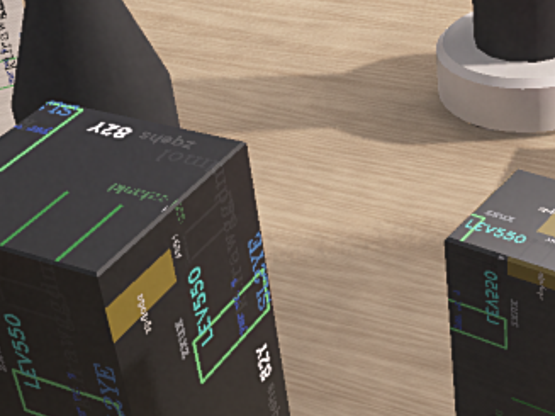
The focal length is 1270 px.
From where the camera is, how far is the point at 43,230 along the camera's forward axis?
1.078 ft

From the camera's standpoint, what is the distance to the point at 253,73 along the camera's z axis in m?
0.785

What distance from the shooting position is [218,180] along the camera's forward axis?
346 mm

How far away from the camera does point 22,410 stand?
14.21 inches

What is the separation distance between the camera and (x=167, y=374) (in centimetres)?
34.4

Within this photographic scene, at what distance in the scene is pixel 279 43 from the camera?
32.15 inches

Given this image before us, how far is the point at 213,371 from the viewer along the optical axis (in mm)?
364
